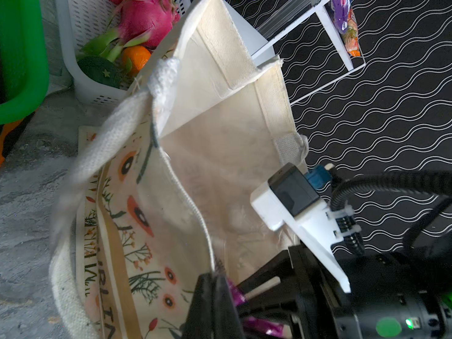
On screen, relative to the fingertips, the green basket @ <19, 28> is higher.
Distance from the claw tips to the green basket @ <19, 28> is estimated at 0.339 metres.
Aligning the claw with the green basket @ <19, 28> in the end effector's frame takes 0.225 metres left and 0.120 metres up.
